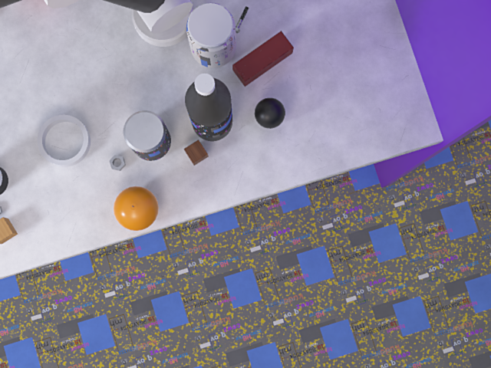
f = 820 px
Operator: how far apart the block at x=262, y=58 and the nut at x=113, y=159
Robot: 0.33 m
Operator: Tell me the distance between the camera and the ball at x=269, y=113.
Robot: 1.48 m
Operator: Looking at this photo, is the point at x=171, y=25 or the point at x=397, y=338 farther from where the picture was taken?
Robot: the point at x=397, y=338
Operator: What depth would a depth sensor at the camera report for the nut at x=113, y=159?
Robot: 1.51 m
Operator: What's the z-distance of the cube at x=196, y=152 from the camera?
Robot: 1.49 m
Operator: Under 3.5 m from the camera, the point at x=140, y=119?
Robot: yep
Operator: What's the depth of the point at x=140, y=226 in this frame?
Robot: 1.45 m
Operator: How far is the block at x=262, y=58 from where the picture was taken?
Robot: 1.50 m
